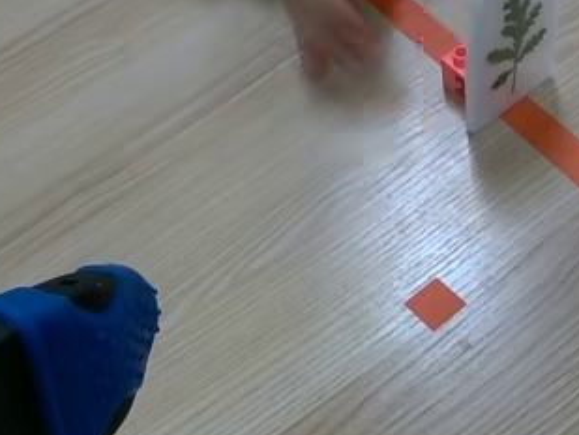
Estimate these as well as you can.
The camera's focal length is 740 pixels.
**distance camera the surface at (347,224)
In cm, please. Roughly is fine. Answer in JSON.**
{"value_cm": 36}

**What is the distance between the camera and the surface at (87,154)? In cm, please. Roughly is fine. Answer in JSON.**
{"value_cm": 42}

**distance from the surface at (87,154) to the surface at (173,167)? In cm, please. Roughly is fine. Answer in JSON.**
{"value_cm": 5}

**What's the camera depth reading for the surface at (534,62)? In cm, please. Roughly is fine. Answer in JSON.**
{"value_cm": 36}

**What's the straight distance from the surface at (416,75) over to the surface at (534,62)? In cm, please. Roughly is fine. Answer in JSON.**
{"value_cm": 7}

**What's the distance from my viewpoint to the surface at (173,167)? In cm, please. Roughly is fine. Answer in JSON.**
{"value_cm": 40}

**How far is the surface at (193,246) away from the surface at (347,224)? In cm, please. Roughly is fine. Answer in JSON.**
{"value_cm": 8}

**The surface at (193,246) is how far from the camera? In cm, please. Roughly is fine. Answer in JSON.**
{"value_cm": 38}

